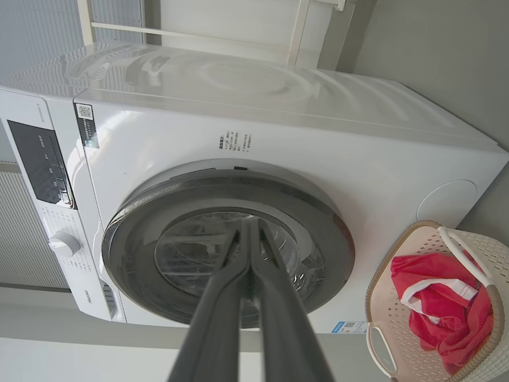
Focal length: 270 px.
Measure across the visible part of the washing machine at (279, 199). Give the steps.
True span ~ 75.1 cm
Edge pixels: (22, 171), (461, 219)
Span in the image = sqrt((461 - 22)**2 + (219 - 171)**2) = 442 px
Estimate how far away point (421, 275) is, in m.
0.493
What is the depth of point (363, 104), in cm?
51.2
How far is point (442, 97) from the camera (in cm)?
62.0
